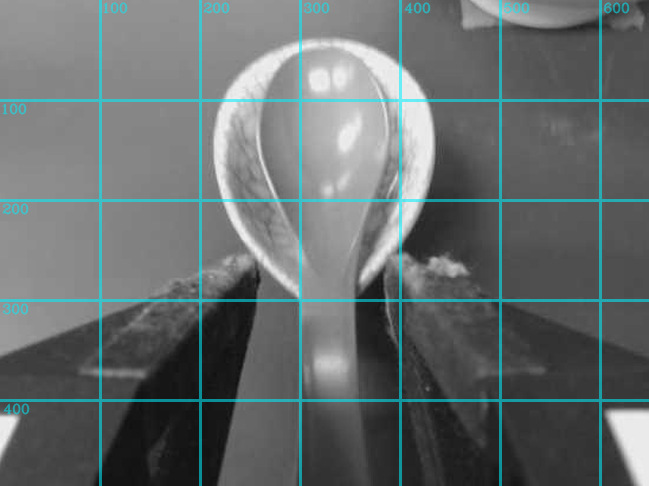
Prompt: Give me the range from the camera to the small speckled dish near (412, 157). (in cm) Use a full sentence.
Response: The small speckled dish near (412, 157) appears at a camera distance of 22.3 cm.

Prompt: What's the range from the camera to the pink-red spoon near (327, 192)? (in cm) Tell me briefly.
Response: The depth of the pink-red spoon near (327, 192) is 22.3 cm.

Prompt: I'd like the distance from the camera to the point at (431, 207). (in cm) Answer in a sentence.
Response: The camera's distance to the point at (431, 207) comes out to 24.2 cm.

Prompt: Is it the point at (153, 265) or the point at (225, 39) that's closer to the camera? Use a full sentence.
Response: From the camera's viewpoint, the closer of the point at (153, 265) and the point at (225, 39) is the point at (153, 265).

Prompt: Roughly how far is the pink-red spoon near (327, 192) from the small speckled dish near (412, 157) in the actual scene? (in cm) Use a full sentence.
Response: A string stretched from the pink-red spoon near (327, 192) to the small speckled dish near (412, 157) would measure 2.7 cm.

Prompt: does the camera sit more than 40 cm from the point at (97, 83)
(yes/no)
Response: no

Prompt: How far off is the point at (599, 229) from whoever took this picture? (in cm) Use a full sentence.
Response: The z-distance from the camera to the point at (599, 229) is 23.8 cm.

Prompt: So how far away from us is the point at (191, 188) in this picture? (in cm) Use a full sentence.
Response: The range from the camera to the point at (191, 188) is 24.7 cm.

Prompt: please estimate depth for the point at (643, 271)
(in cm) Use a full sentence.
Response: Relative to the camera, the point at (643, 271) sits at a depth of 23.0 cm.

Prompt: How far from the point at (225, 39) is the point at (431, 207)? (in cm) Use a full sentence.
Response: The point at (431, 207) and the point at (225, 39) sit about 10.4 cm from each other.

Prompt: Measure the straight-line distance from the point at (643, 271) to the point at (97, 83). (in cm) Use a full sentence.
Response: The point at (97, 83) lies at a distance from the point at (643, 271) of about 19.2 cm.

